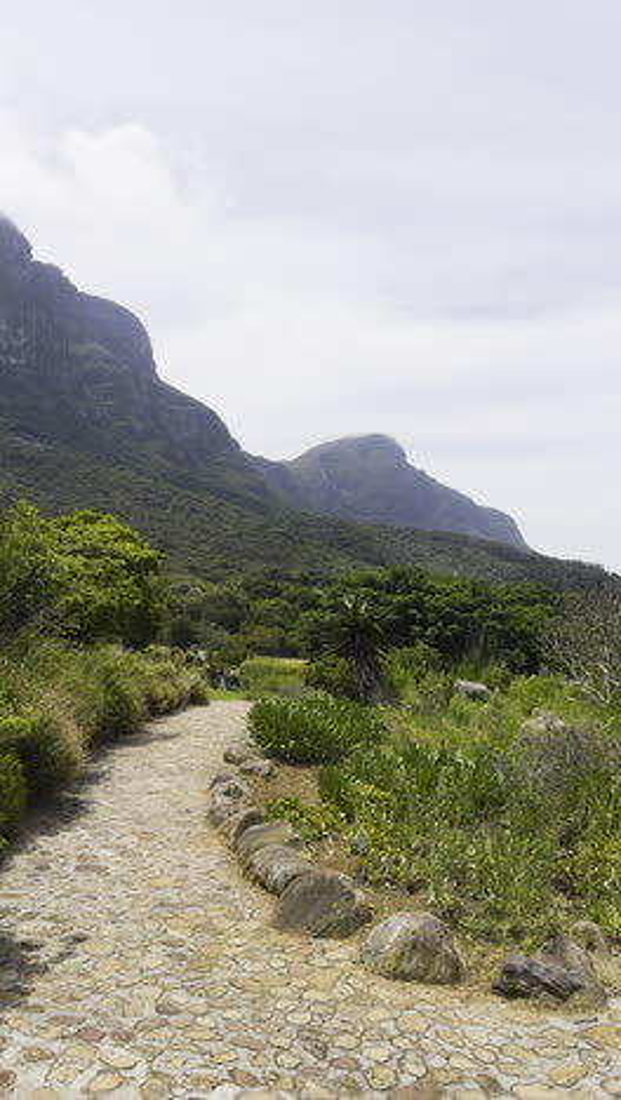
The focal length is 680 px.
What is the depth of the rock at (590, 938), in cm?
481.6
